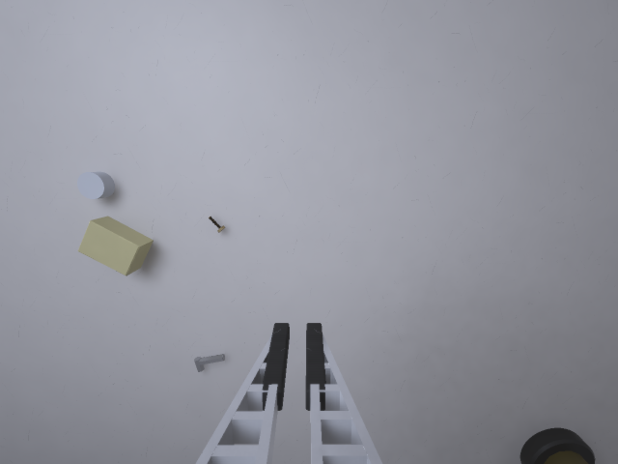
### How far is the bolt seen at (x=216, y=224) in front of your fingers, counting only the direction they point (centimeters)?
21.4

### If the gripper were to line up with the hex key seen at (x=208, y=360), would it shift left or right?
left

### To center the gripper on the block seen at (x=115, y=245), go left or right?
left

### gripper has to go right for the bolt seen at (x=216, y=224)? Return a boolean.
false

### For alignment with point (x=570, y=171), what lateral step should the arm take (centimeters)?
right by 30.2

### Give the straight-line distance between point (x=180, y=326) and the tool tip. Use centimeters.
30.7

